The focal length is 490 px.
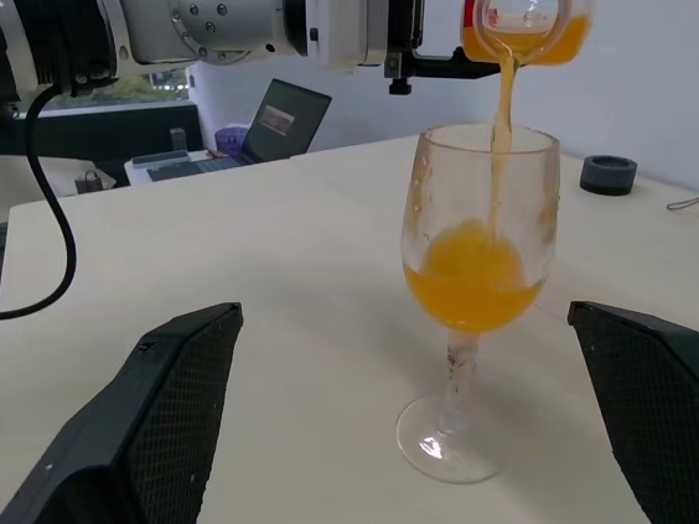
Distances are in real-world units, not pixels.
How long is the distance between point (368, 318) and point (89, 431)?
0.330 meters

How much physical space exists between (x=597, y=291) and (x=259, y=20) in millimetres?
334

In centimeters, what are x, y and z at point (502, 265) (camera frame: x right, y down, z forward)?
(6.6, 0.2, 21.2)

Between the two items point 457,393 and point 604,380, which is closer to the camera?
point 604,380

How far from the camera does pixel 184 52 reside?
292 mm

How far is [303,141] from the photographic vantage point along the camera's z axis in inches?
42.38

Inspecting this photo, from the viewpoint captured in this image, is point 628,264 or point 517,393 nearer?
point 517,393

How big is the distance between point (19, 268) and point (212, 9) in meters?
0.344

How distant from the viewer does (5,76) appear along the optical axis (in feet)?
0.833

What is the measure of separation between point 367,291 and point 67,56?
265mm

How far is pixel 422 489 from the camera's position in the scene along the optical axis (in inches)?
9.78

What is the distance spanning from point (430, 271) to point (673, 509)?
0.156 m

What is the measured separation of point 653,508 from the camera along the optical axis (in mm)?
74

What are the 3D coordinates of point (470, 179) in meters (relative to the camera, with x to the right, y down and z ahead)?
(0.049, -0.033, 0.199)

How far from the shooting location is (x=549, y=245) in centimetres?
22.5

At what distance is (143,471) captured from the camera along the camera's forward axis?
2.38 inches

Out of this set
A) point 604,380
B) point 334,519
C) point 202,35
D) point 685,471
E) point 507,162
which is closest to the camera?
point 685,471

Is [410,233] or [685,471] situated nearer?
[685,471]

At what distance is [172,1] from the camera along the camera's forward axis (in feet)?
0.909

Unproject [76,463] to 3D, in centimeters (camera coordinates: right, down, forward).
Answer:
(-3.1, 2.3, 5.5)

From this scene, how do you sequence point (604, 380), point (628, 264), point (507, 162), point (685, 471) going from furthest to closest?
point (628, 264)
point (507, 162)
point (604, 380)
point (685, 471)

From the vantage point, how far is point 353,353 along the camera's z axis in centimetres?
34.8

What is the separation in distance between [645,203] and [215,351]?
63.2 cm
